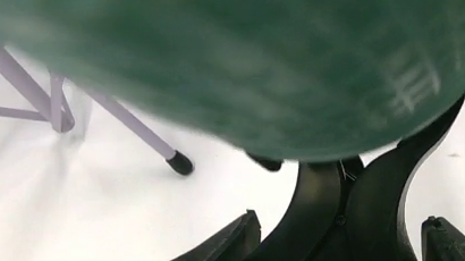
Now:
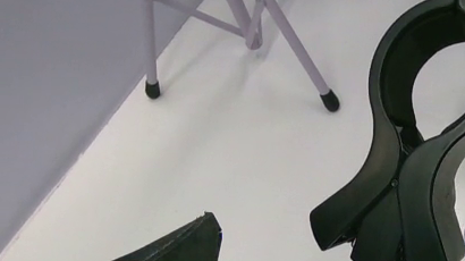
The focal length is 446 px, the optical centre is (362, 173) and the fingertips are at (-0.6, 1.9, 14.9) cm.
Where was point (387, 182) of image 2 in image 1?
[330, 220]
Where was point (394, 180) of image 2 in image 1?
[339, 217]
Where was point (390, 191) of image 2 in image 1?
[336, 230]
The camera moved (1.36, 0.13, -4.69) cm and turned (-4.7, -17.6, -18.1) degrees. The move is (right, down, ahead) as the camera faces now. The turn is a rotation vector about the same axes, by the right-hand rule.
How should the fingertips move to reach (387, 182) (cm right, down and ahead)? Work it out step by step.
In image 1: (330, 220)
Lens distortion: small
Corrected for the turn = (330, 220) rotated by (4.7, 17.6, 18.1) degrees = (459, 194)
Disparity in x = 459 - 387 = 72 px
Pixels from centre = 459 - 362 = 97 px
Depth = (focal length * move right - pixels from centre * move ahead) / disparity = (446 * 1.36 - 97 * (-4.69)) / 72 = (606.56 - (-454.93)) / 72 = 1061.49 / 72 = 14.7 cm
Right of the camera = (x - centre x) * depth / focal length = (387 - 362) * 14.7 / 446 = 0.8 cm
Down from the camera = (y - centre y) * depth / focal length = (182 - 173) * 14.7 / 446 = 0.3 cm
Offset = (right, down, depth) - fingertips = (0.8, 0.3, 14.7) - (-0.6, 1.9, 14.9) = (1.4, -1.6, -0.2) cm
Between the fingers? maybe
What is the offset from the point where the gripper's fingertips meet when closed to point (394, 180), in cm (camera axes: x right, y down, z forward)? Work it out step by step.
In image 1: (339, 217)
Lens distortion: small
Corrected for the turn = (339, 217) rotated by (4.7, 17.6, 18.1) degrees = (469, 194)
Disparity in x = 469 - 394 = 75 px
Pixels from centre = 469 - 362 = 107 px
Depth = (focal length * move right - pixels from centre * move ahead) / disparity = (446 * 1.36 - 107 * (-4.69)) / 75 = (606.56 - (-501.83)) / 75 = 1108.39 / 75 = 14.8 cm
Right of the camera = (x - centre x) * depth / focal length = (394 - 362) * 14.8 / 446 = 1.1 cm
Down from the camera = (y - centre y) * depth / focal length = (180 - 173) * 14.8 / 446 = 0.2 cm
Offset = (right, down, depth) - fingertips = (1.1, 0.2, 14.8) - (-0.6, 1.9, 14.9) = (1.7, -1.7, -0.1) cm
Between the fingers? maybe
